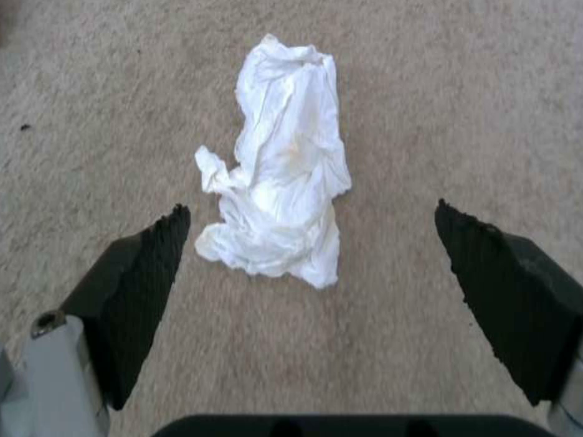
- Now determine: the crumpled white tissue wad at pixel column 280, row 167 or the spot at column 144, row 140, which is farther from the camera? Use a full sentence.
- Given the crumpled white tissue wad at pixel column 280, row 167 and the spot at column 144, row 140, the farther one from the lens is the spot at column 144, row 140.
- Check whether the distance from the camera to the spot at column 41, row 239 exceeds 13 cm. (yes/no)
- Yes.
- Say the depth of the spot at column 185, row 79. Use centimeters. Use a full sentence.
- From where the picture was taken, the spot at column 185, row 79 is about 23.9 cm away.
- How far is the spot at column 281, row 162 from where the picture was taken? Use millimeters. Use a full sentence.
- The spot at column 281, row 162 has a depth from the camera of 168 mm.
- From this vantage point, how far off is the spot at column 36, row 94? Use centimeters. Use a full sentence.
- The camera is separated from the spot at column 36, row 94 by 24.2 cm.
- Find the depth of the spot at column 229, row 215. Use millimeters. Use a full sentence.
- The range from the camera to the spot at column 229, row 215 is 182 mm.
